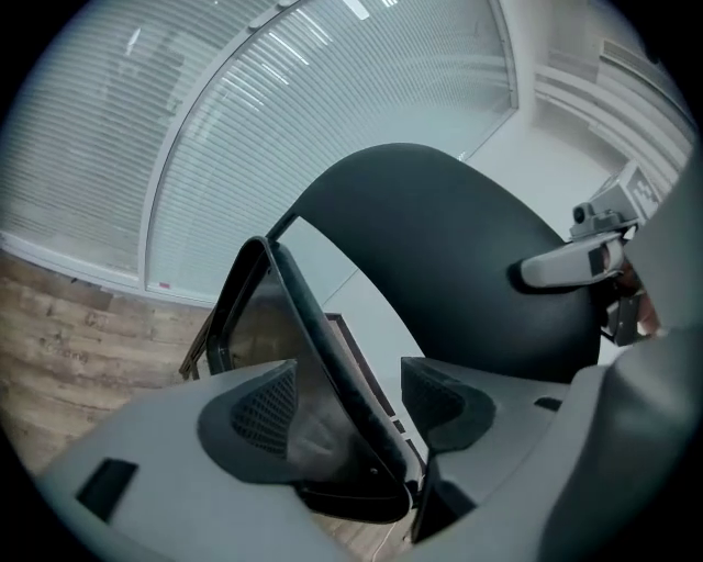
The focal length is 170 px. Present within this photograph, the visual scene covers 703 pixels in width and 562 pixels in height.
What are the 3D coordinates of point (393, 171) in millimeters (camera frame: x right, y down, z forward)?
(52, -136, 184)

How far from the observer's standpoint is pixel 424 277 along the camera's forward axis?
0.157 metres

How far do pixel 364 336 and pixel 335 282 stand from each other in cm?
52.2

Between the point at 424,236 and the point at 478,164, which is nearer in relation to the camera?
the point at 424,236

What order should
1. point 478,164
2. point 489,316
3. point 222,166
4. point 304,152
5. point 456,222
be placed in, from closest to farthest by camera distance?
point 489,316 → point 456,222 → point 222,166 → point 304,152 → point 478,164

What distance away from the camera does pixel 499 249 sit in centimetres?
12.6

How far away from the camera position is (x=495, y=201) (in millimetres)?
133

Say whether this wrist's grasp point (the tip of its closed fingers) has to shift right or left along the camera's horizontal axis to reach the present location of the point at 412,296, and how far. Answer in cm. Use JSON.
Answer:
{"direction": "right", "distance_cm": 5.3}

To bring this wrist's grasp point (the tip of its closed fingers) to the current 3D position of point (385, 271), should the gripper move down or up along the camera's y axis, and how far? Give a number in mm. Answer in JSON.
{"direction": "up", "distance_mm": 63}

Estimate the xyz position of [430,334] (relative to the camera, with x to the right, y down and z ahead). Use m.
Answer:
(0.075, 0.053, 0.148)

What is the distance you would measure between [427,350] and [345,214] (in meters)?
0.187

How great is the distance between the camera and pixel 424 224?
162mm

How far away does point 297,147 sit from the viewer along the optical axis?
473 millimetres

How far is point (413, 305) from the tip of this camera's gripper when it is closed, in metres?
0.078

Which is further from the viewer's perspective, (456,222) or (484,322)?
(456,222)

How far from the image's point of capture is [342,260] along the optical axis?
101.6 cm

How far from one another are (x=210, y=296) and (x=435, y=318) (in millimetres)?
1001

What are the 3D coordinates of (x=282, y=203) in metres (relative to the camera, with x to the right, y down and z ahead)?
(-0.278, -0.306, 0.601)

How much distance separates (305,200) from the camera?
248 millimetres

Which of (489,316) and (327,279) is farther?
(327,279)

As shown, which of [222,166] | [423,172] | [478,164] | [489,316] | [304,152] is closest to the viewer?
[489,316]

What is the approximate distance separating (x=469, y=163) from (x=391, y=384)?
1.705 metres

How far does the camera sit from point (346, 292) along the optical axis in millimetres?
1274

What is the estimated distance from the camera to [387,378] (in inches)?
46.04

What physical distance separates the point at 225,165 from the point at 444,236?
2.141 ft

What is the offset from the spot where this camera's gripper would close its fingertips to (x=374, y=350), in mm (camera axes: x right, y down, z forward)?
(164, 511, 1143)

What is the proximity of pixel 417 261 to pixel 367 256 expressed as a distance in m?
0.059
